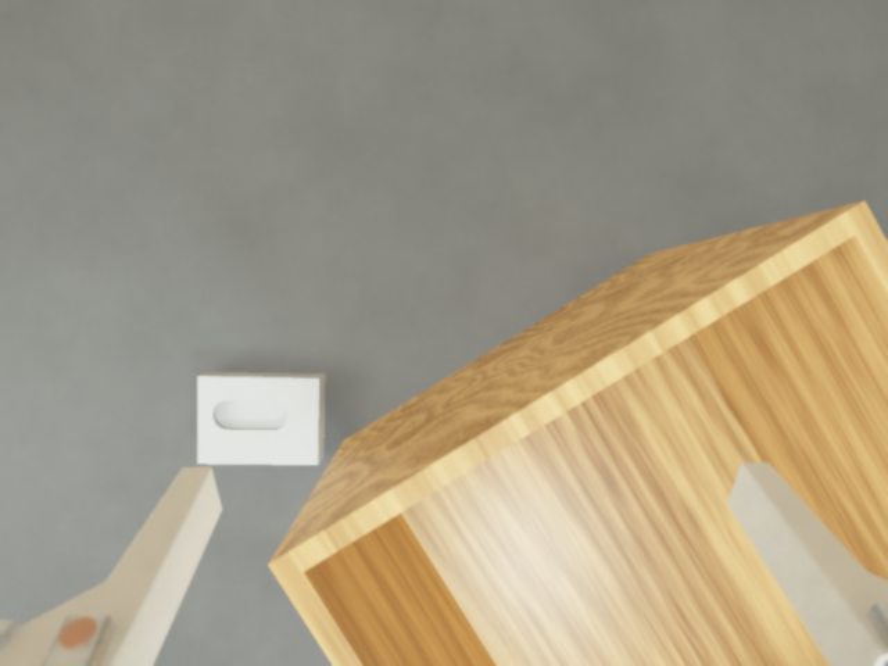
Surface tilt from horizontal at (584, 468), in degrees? 0
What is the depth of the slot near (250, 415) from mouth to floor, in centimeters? 0.6
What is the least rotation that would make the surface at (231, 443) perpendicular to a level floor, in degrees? 90
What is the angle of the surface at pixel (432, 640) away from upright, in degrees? 0
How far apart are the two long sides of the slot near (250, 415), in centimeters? 1.9
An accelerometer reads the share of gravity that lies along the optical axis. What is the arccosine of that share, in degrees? 3
